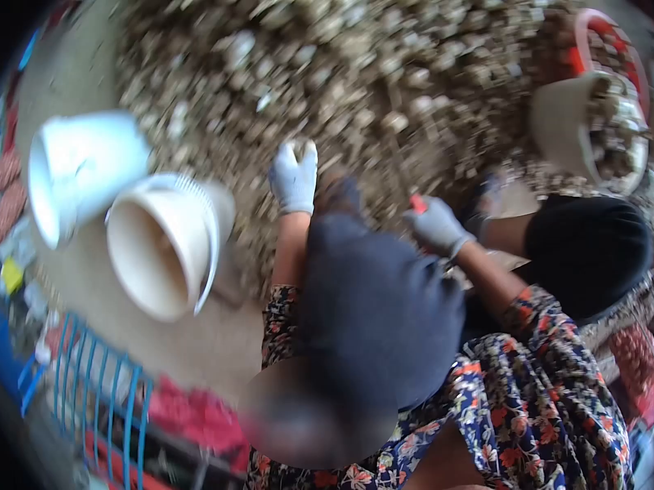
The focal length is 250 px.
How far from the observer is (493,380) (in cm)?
18.5

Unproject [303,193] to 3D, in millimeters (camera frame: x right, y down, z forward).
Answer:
(-37, -78, 379)

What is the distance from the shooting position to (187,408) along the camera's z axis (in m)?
1.211

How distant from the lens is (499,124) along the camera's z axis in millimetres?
403

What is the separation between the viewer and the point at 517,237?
35.9 centimetres

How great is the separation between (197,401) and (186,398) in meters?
0.102

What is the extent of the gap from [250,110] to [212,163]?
187 millimetres

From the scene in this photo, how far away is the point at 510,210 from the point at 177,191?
0.778 metres

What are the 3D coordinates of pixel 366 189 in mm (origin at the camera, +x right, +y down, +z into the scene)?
(88, -126, 556)

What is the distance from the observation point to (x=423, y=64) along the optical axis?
1.256ft

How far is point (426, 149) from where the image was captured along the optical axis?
0.499 m

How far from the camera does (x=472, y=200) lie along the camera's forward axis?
0.483 meters

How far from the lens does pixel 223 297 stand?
78.3cm

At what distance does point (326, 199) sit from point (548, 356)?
50.8 cm

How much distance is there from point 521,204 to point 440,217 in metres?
0.359

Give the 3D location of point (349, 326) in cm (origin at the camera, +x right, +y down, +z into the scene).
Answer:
(1.1, 4.3, 13.0)

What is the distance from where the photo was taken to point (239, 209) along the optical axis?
627 mm

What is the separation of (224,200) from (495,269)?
0.598 metres
